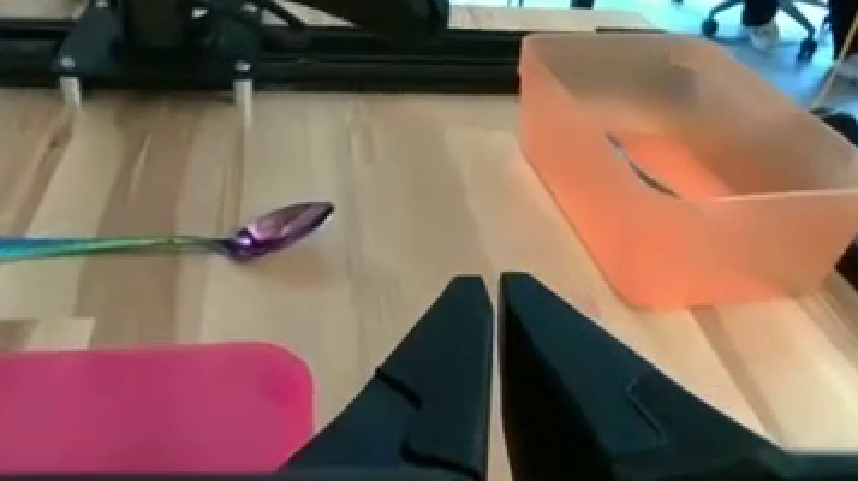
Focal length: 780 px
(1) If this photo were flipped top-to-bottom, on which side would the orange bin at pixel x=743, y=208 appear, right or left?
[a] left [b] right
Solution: b
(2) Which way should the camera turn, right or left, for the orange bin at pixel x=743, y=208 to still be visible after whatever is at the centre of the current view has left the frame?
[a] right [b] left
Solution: a
